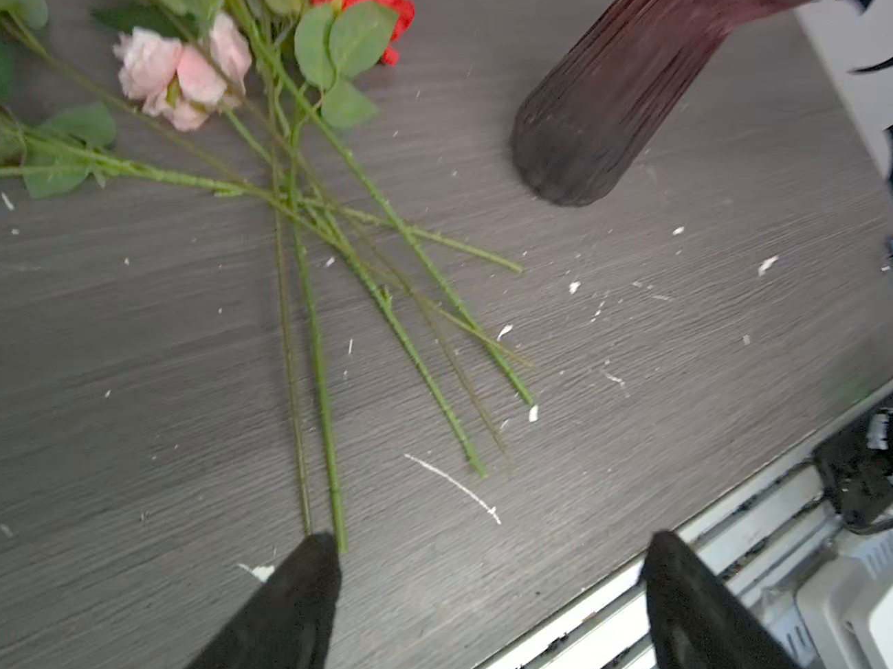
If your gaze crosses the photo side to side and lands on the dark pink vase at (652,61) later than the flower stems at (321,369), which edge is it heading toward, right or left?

right

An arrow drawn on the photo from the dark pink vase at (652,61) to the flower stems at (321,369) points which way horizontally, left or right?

left

